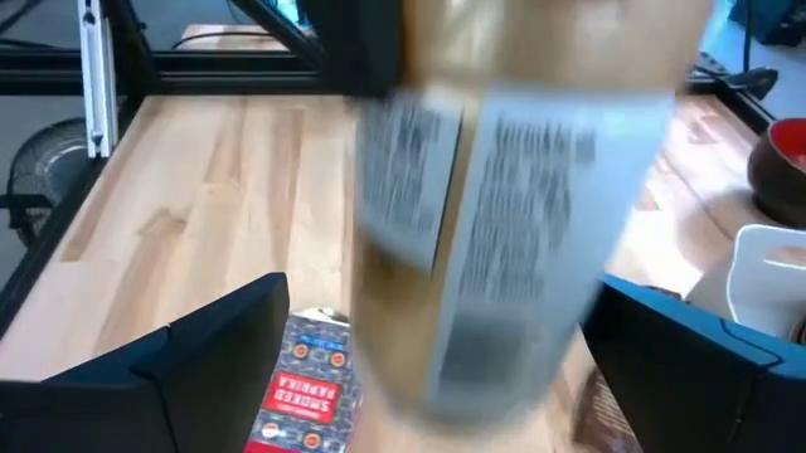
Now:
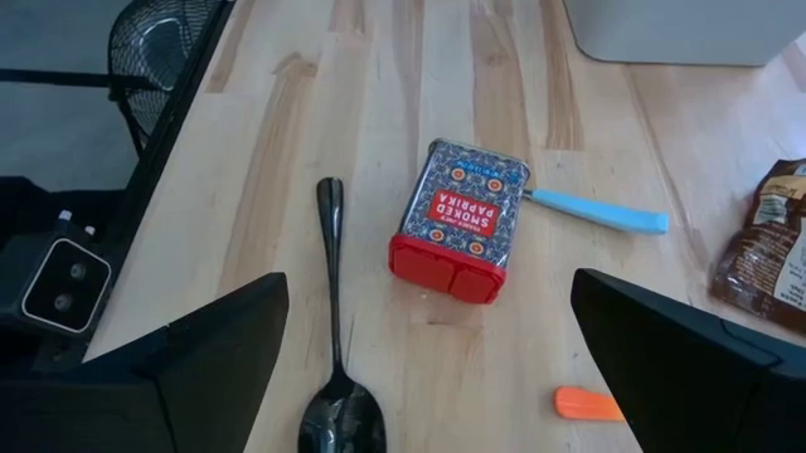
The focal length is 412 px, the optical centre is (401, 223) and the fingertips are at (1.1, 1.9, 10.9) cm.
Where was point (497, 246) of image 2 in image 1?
[336, 434]
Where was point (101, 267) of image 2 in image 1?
out of view
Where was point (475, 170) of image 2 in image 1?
[319, 344]
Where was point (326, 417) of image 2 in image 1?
out of view
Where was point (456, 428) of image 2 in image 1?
out of view
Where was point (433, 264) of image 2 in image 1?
out of view
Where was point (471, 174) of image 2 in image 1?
[315, 349]
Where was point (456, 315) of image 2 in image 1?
out of view
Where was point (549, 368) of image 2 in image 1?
out of view
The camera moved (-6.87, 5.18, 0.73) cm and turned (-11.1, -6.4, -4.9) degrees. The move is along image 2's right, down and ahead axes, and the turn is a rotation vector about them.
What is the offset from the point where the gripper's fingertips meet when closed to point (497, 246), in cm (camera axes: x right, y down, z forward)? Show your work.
Match in image 1: (336, 434)
Lens distortion: small
Without the rotation = (336, 434) rotated by (11.1, 6.4, 4.9) degrees = (373, 336)
Parallax in x = 373 - 497 = -124 px
Pixels from centre = 373 - 401 = -28 px
Depth = (focal length * move right - pixels from centre * move ahead) / parallax = (412 * (-6.87) - (-28) * 0.73) / (-124) = (-2830.44 - (-20.44)) / (-124) = -2810 / (-124) = 22.7 cm
Right of the camera = (x - centre x) * depth / focal length = (497 - 401) * 22.7 / 412 = 5.3 cm
Down from the camera = (y - centre y) * depth / focal length = (246 - 223) * 22.7 / 412 = 1.3 cm
From the fingertips = (right, down, depth) - fingertips = (5.3, 1.3, 22.7) - (1.1, 1.9, 10.9) = (4.2, -0.6, 11.8) cm
Between the fingers? no
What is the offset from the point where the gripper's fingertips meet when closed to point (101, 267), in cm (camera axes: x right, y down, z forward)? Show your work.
Match in image 1: out of view, so can't triangulate
Estimated depth ~ 24.0 cm
Right of the camera ~ -17.7 cm
Down from the camera ~ 2.6 cm
From the fingertips = (right, down, depth) - fingertips = (-17.7, 2.6, 24.0) - (1.1, 1.9, 10.9) = (-18.8, 0.7, 13.1) cm
Between the fingers? no
